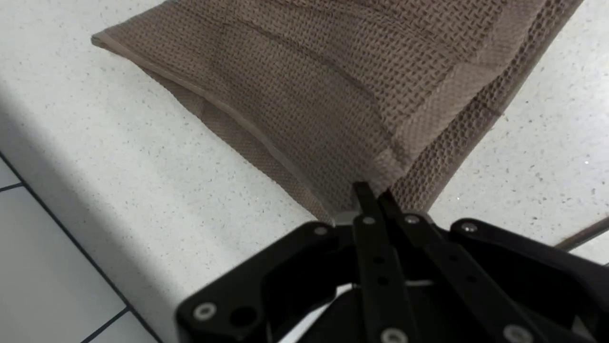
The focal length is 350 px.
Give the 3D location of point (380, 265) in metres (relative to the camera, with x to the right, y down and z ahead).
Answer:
(0.019, 0.026, 0.092)

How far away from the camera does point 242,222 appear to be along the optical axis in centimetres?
34.3

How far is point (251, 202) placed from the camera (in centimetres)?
33.4

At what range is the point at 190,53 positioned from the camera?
0.243 metres

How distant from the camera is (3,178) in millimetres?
418

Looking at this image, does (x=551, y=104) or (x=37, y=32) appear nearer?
(x=551, y=104)

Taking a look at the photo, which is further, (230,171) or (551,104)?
(230,171)

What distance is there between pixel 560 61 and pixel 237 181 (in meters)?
0.269

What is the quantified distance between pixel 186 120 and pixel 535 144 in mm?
293

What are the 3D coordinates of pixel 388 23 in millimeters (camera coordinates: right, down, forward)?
(45, -80, 193)

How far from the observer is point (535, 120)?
0.241 meters

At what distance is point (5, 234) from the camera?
383 millimetres

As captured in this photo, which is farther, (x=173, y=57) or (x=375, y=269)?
(x=173, y=57)

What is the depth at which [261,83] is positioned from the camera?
0.738ft

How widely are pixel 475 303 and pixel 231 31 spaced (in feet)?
0.704

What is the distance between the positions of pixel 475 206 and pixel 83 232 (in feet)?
1.417

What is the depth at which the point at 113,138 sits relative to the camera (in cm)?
37.0

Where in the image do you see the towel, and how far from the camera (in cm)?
[294, 85], 21.5 cm
